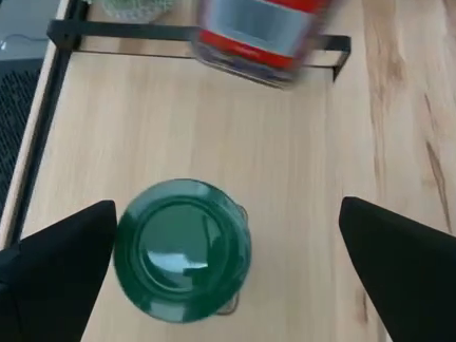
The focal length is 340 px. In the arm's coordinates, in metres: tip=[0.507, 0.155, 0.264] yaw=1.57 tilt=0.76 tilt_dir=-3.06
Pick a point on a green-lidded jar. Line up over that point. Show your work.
Green-lidded jar: pixel (182, 253)
Where the gripper would land: (233, 214)
Error right in the picture ≈ -0.016 m
Error up in the picture ≈ -0.012 m
Picture right, in the arm's axes = (cos(yaw), sin(yaw)) = (cos(1.57), sin(1.57)) = (0.001, 1.000)
Picture up, in the arm's axes = (-sin(yaw), cos(yaw)) = (-1.000, 0.001)
Move = error right × picture right + error up × picture up = -0.016 × (0.001, 1.000) + (-0.012) × (-1.000, 0.001) = (0.012, -0.016) m
Goal = tip + move = (0.507, 0.155) + (0.012, -0.016) = (0.519, 0.139) m
Length of the move = √(0.012² + (-0.016)²) = 0.02000 m
Lined up before moving (within 0.02 m)? 0.02000 ≥ 0.02, so no
